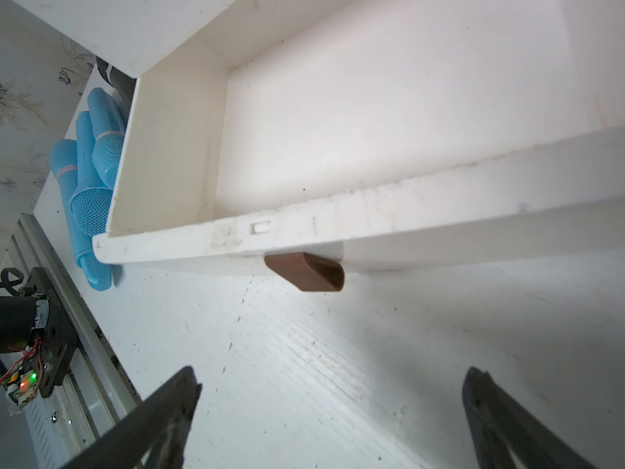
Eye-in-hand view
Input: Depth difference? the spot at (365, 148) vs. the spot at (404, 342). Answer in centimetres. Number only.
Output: 2.2
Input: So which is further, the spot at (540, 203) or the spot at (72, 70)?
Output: spot at (72, 70)
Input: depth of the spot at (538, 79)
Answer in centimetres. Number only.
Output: 11.8
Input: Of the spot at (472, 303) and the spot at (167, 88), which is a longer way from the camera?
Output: spot at (167, 88)
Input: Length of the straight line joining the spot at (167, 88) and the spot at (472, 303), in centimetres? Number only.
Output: 23.0
